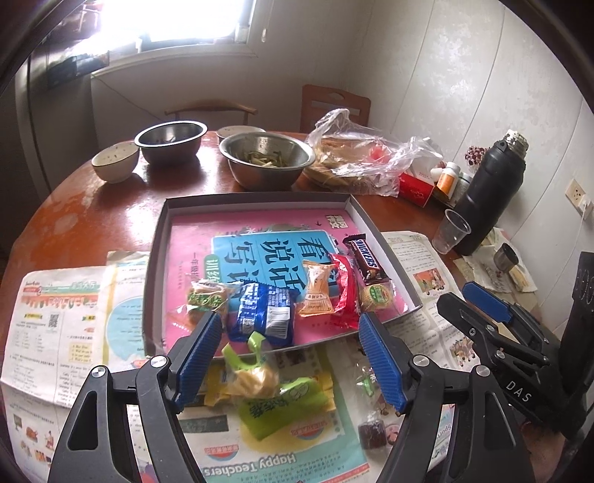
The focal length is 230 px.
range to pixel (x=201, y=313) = 192 mm
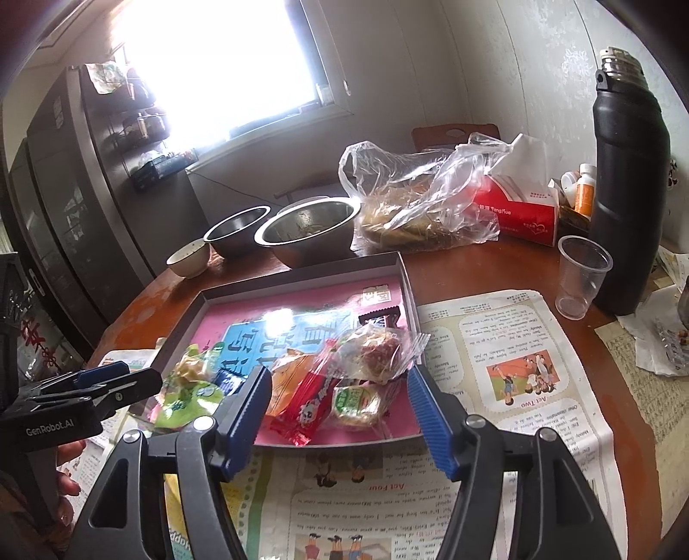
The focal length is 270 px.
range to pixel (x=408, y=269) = 347 mm
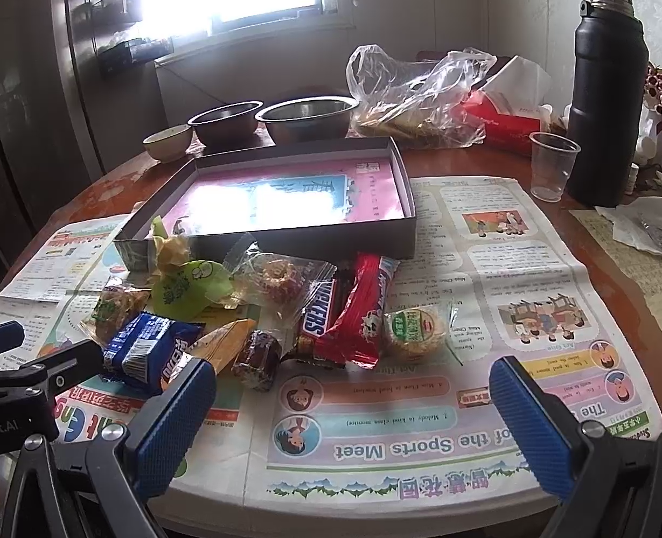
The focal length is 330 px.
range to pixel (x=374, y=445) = 161 mm
